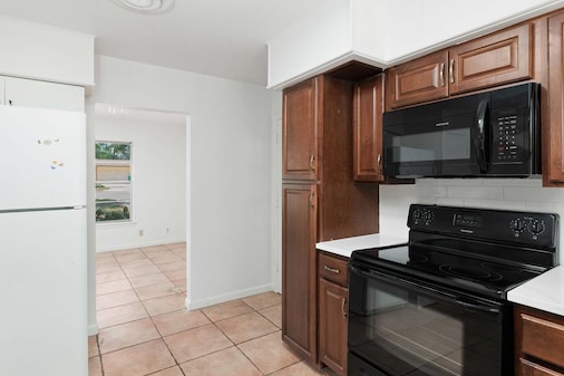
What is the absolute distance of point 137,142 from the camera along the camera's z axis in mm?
5952

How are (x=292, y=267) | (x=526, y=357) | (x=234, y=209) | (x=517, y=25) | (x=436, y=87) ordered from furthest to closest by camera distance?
(x=234, y=209) → (x=292, y=267) → (x=436, y=87) → (x=517, y=25) → (x=526, y=357)

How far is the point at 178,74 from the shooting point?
10.2 ft

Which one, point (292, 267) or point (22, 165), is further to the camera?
point (292, 267)

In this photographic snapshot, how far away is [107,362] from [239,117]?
2.56 metres

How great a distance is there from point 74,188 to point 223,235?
1.80 meters

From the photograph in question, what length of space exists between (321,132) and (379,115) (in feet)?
1.35

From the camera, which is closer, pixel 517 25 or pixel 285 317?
pixel 517 25

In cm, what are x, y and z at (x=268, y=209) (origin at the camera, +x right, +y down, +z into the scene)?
(-17, 25, 376)

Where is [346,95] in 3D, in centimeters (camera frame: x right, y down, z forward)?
(47, -68, 225)

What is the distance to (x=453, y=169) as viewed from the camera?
168 centimetres

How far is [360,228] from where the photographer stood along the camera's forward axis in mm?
2404

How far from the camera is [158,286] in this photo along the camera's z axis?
3970 millimetres

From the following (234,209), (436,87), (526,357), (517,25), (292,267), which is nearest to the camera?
(526,357)

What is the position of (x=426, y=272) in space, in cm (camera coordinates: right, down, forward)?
(68, 39, 148)

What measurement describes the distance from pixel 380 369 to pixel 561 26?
1837 mm

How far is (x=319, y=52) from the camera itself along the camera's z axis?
6.60 feet

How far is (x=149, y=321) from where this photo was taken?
2.99 meters

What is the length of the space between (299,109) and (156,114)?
391 centimetres

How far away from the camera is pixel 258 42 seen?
2.49 metres

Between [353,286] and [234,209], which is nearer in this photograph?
[353,286]

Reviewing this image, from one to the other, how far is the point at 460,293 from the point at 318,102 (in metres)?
1.42

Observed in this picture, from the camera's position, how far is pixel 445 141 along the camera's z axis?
171 centimetres
